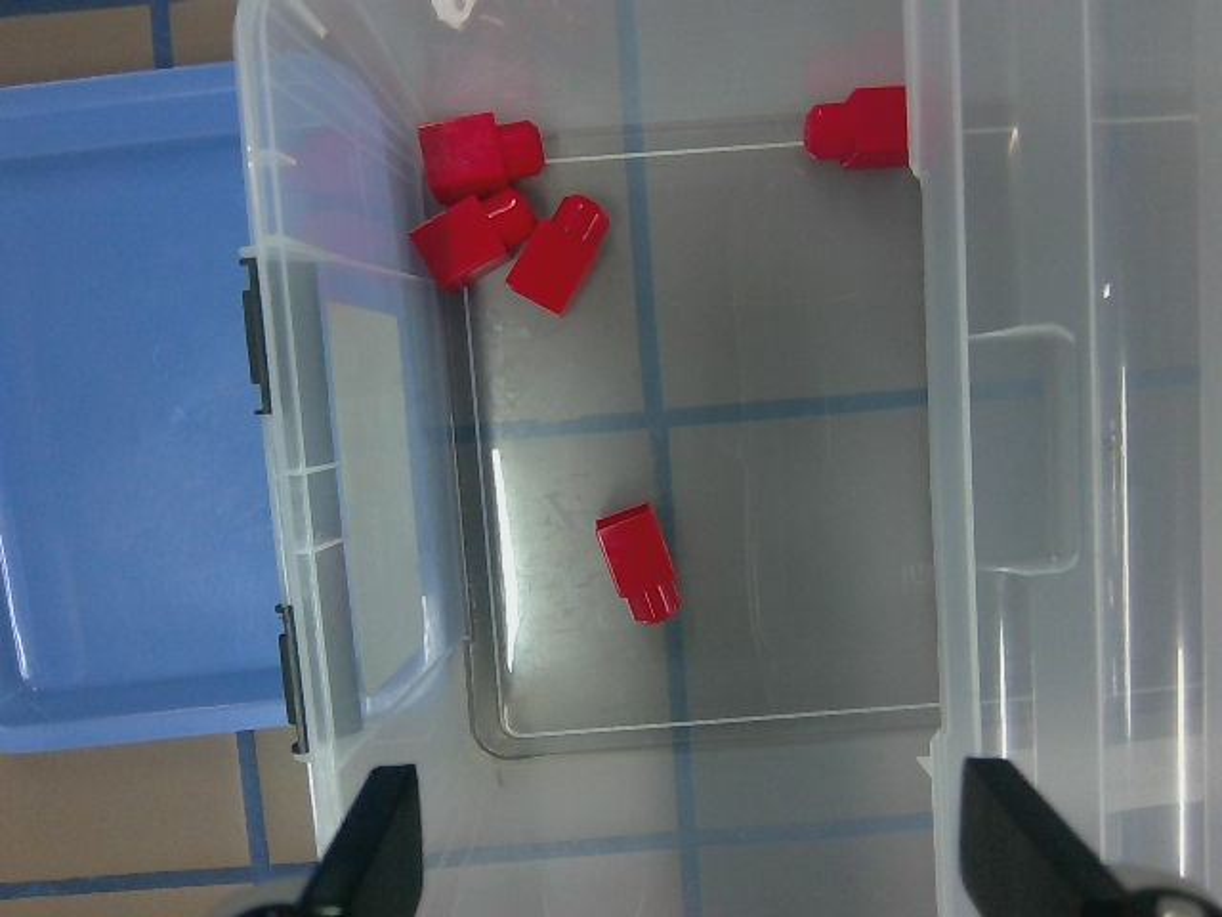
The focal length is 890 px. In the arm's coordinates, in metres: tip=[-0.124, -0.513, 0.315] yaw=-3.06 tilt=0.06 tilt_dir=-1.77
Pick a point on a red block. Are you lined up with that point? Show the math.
Red block: at (634, 549)
Where the gripper would land: (636, 549)
Gap right in the image ≈ -0.001 m
Gap up in the image ≈ 0.000 m
Image right, in the arm's axes = (cos(yaw), sin(yaw)) = (cos(-3.06), sin(-3.06)) = (-0.997, -0.082)
Image up, in the arm's axes = (-sin(yaw), cos(yaw)) = (0.082, -0.997)
Move = gap right × image right + gap up × image up = -0.001 × (-0.997, -0.082) + 0.000 × (0.082, -0.997) = (0.001, 0.000) m
New position = tip + move = (-0.124, -0.513) + (0.001, 0.000) = (-0.123, -0.513) m
Distance to move = √(0.001² + 0.000²) = 0.001 m
Lined up (within 0.02 m)? 0.001 < 0.02, so yes
